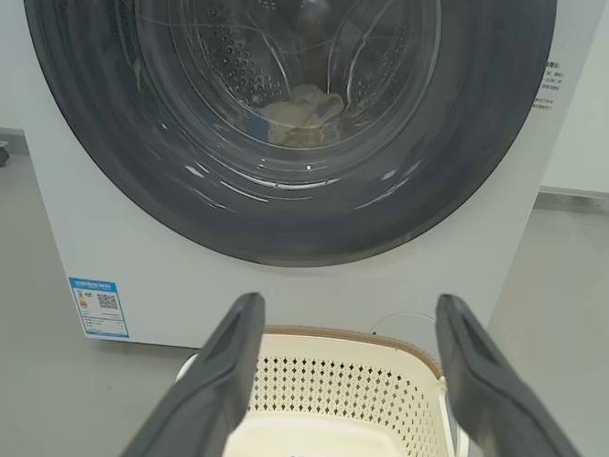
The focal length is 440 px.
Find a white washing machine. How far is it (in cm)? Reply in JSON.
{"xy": [297, 79], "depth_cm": 46.4}
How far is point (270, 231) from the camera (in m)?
0.494
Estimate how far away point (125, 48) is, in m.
0.424
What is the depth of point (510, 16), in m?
0.374
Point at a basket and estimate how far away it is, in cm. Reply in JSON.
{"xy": [350, 387], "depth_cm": 58.0}
